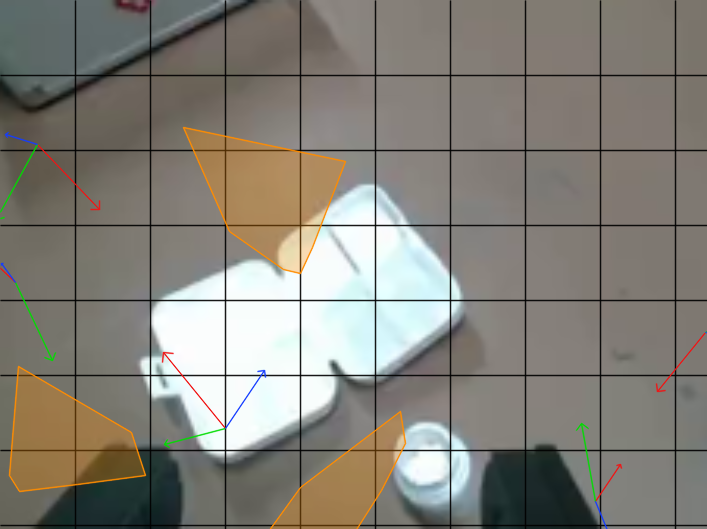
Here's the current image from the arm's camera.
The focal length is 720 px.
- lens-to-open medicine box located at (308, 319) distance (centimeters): 40.0
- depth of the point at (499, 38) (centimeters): 50.8
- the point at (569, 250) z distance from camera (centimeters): 39.9
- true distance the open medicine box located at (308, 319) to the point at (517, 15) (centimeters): 28.3
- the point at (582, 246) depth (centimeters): 39.9
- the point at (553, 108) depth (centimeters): 46.0
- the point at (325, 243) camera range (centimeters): 42.5
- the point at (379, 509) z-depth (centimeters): 34.8
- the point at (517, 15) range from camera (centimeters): 51.7
